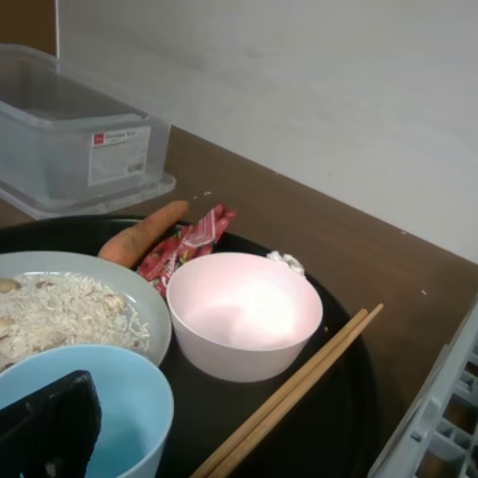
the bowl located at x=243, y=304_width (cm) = 12
